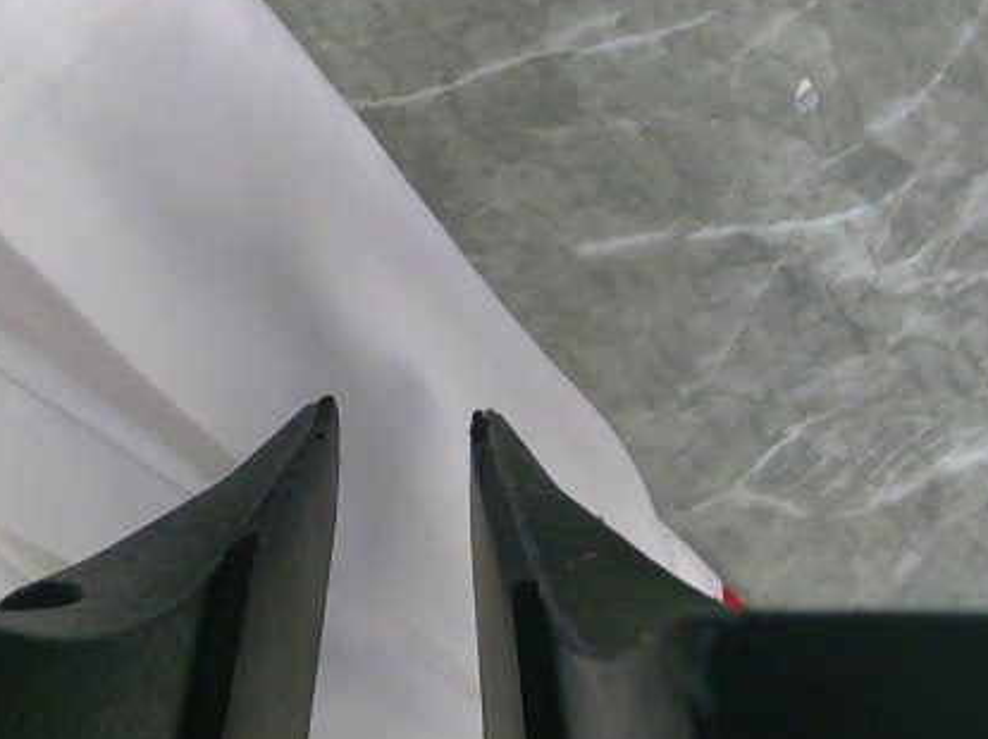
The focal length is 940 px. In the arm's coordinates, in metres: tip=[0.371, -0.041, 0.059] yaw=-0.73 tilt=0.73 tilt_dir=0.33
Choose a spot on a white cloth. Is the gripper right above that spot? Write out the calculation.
White cloth: at (39, 230)
Spot straight below the gripper: (323, 352)
Error right in the picture: about -0.051 m
Error up in the picture: about 0.028 m
Picture right, in the arm's axes = (cos(yaw), sin(yaw)) = (cos(-0.73), sin(-0.73)) = (0.745, -0.667)
Picture up, in the arm's axes = (-sin(yaw), cos(yaw)) = (0.667, 0.745)
Move = error right * picture right + error up * picture up = -0.051 * (0.745, -0.667) + 0.028 * (0.667, 0.745) = (-0.019, 0.055) m
New position = tip + move = (0.371, -0.041) + (-0.019, 0.055) = (0.352, 0.014) m
Distance to move = sqrt((-0.019)^2 + 0.055^2) = 0.058 m
Lined up (within 0.02 m)? 0.058 >= 0.02, so no
